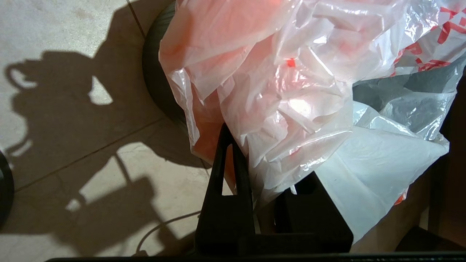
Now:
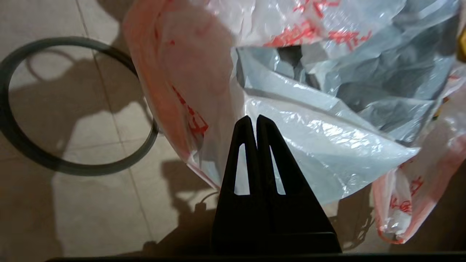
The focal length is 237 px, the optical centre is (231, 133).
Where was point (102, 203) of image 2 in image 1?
out of view
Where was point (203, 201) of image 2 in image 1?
[140, 247]
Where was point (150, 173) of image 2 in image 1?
[37, 244]
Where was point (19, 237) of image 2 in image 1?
out of view
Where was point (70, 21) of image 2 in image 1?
out of view
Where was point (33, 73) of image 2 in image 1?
out of view
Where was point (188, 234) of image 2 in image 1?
out of view
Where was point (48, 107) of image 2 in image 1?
out of view
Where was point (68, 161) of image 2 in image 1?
out of view
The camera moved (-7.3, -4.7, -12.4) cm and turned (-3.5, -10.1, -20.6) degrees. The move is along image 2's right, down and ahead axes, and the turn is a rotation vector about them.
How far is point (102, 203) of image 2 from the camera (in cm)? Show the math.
In image 1: out of view, so can't triangulate
Depth by eye ≈ 53.2 cm
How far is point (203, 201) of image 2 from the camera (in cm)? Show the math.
In image 1: (140, 247)
Lens distortion: small
Corrected for the turn = (140, 247) rotated by (3.5, 10.1, 20.6) degrees = (158, 195)
Disparity in x = 158 − 203 = -45 px
Pixels from centre = 158 − 231 = -73 px
Depth = (focal length × move right − pixels from centre × move ahead) ÷ disparity = (237 × (-7.3) − (-73) × (-12.4)) ÷ (-45) = (-1730.1 − 905.2) ÷ (-45) = -2635.3 ÷ (-45) = 58.6 cm
